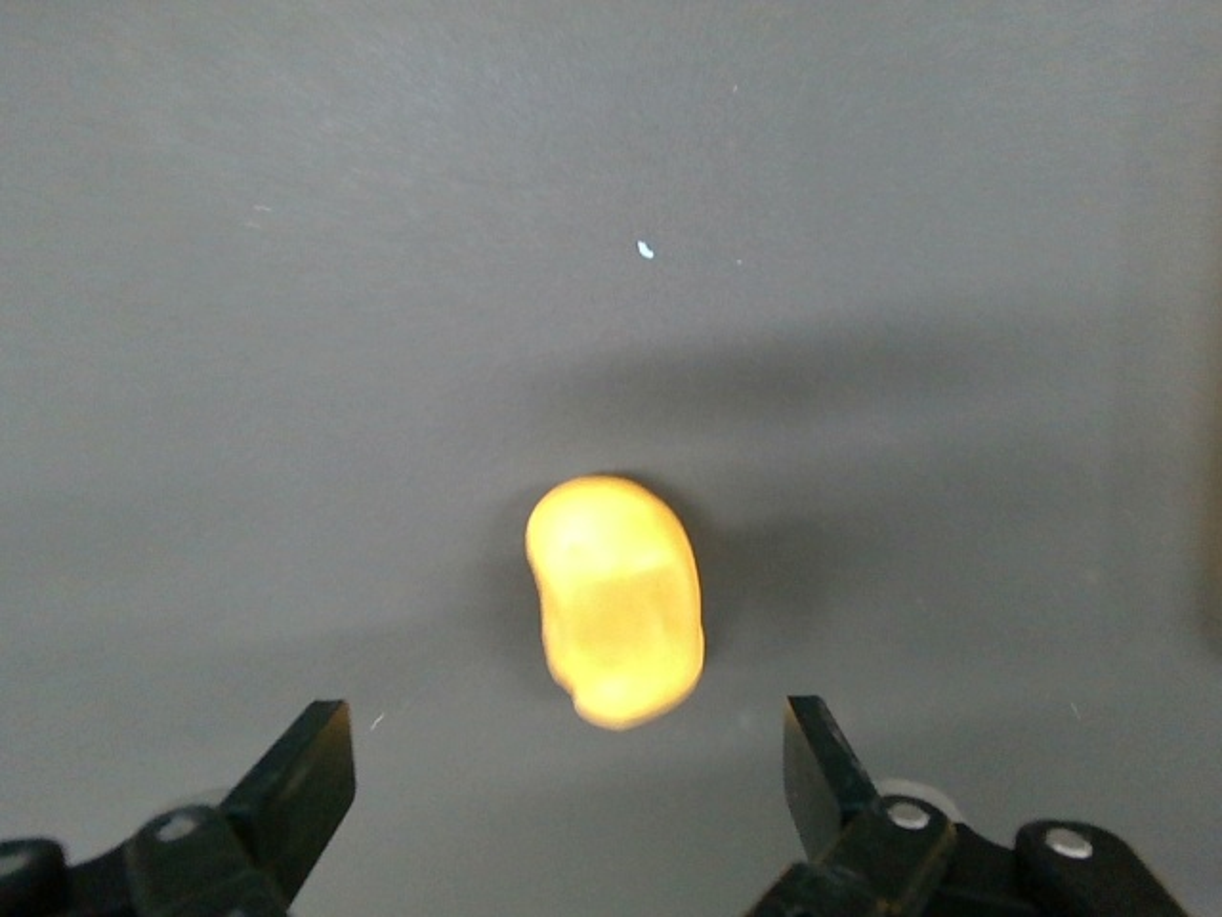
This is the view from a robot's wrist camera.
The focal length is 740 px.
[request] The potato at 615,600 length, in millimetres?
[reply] 94 mm
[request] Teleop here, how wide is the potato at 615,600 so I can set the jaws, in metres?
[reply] 0.059 m
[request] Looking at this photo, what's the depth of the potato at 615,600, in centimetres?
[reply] 26.1 cm
